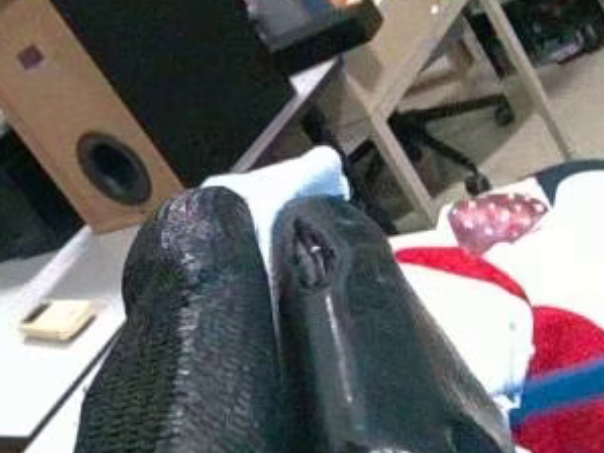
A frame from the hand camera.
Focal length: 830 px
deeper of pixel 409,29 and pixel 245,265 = pixel 409,29
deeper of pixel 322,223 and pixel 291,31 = pixel 291,31
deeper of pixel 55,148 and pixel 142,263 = pixel 55,148
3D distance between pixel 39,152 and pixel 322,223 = 40.2 inches
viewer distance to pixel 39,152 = 40.9 inches
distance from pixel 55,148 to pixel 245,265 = 39.2 inches
